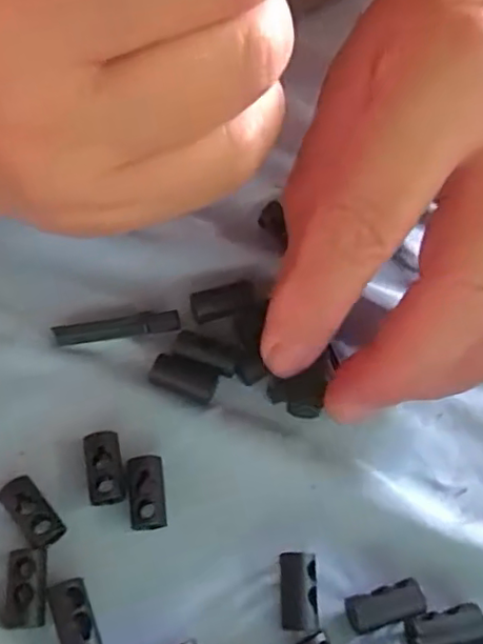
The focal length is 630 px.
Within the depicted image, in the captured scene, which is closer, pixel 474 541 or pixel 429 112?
pixel 429 112

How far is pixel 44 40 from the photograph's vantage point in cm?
10.1

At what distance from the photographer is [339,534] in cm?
15.9

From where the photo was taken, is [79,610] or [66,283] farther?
[66,283]

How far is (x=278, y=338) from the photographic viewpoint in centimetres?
15.6

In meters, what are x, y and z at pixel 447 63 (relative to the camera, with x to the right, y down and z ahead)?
(0.041, -0.051, 0.132)

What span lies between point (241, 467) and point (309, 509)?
21 millimetres

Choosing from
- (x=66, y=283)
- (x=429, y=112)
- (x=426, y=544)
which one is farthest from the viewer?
(x=66, y=283)

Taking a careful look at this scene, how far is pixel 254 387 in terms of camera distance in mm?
177

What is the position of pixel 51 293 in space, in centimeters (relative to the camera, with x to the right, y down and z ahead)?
(-5.7, -0.8, 18.8)

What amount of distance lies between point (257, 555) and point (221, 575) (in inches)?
0.40

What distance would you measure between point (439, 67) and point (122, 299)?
0.103 m

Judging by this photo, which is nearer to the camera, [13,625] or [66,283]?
[13,625]

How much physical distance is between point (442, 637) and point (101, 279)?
0.435 ft

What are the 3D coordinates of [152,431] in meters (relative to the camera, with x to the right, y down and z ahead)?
(-0.024, 0.030, 0.168)

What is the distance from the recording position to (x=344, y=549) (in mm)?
158

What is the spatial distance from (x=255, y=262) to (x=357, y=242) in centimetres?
5.4

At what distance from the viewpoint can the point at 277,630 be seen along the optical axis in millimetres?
150

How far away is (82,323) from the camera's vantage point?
0.601ft

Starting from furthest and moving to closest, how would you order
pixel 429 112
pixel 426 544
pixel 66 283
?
pixel 66 283, pixel 426 544, pixel 429 112

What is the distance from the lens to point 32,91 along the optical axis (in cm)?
10.4

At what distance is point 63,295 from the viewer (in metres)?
0.188

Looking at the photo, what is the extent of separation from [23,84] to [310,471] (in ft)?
0.365
